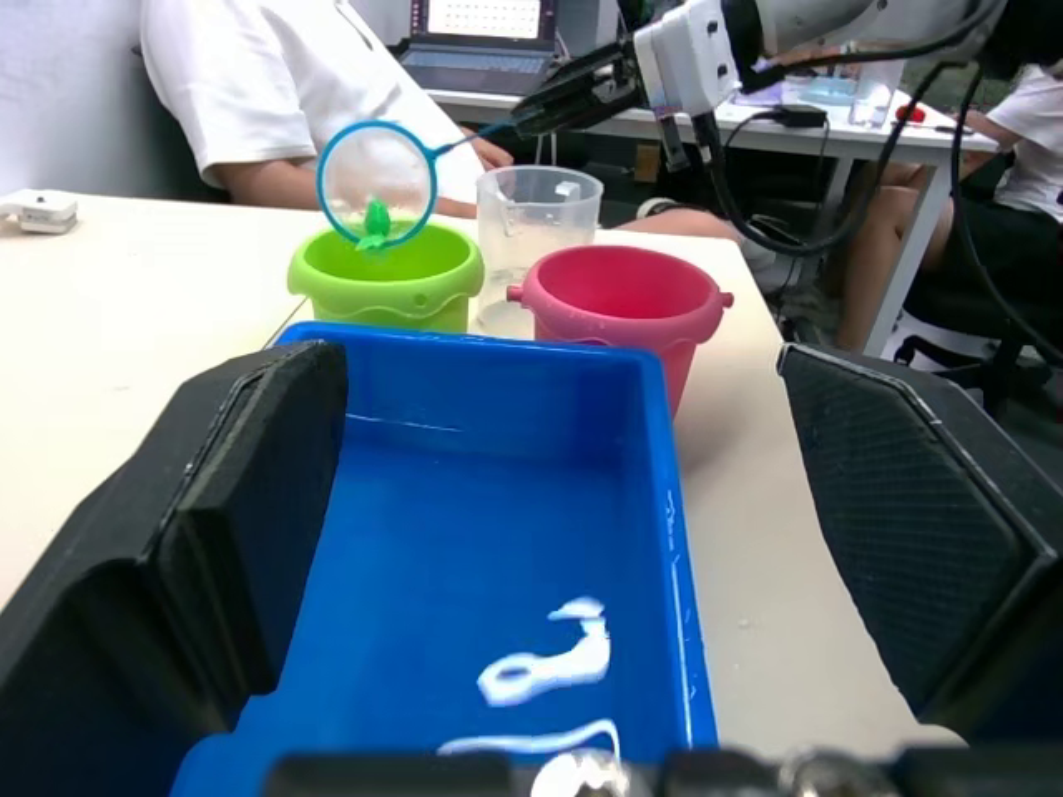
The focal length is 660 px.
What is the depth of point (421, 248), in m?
0.396
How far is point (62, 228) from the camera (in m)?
0.614
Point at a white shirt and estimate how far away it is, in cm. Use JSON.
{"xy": [259, 78], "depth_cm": 81.4}
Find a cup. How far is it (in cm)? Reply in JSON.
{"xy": [537, 211], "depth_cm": 37.4}
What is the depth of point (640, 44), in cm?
31.5
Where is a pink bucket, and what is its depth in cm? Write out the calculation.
Position in the image: (628, 298)
Endpoints: (539, 261), (695, 346)
Size in the image = √((695 - 539)² + (346 - 261)²) = 178 px
Real size ≈ 10.1 cm
Depth = focal length × real size / size in the image = 660 × 10.1 / 178 = 37.4 cm
